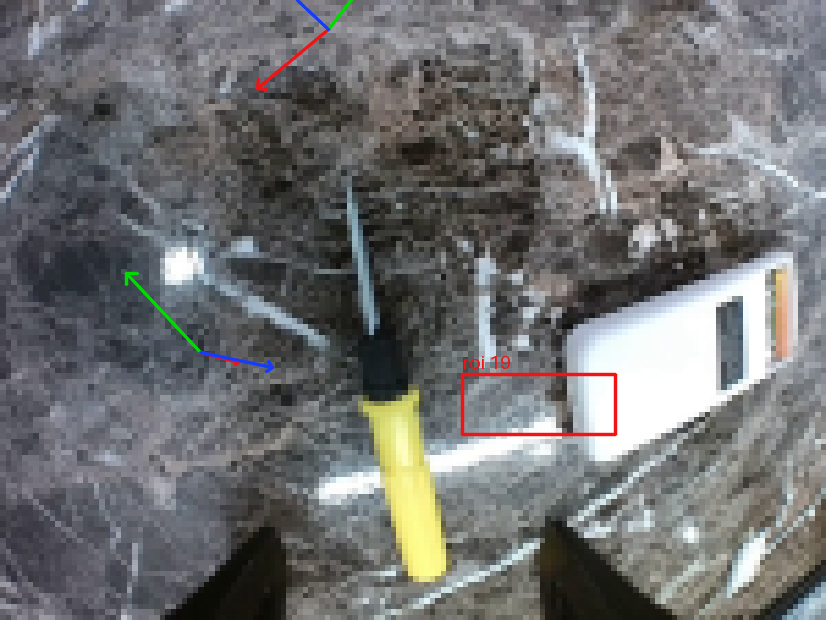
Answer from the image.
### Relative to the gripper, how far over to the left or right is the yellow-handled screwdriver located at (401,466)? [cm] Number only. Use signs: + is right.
-0.3

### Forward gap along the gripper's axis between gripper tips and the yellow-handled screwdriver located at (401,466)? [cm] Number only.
4.2

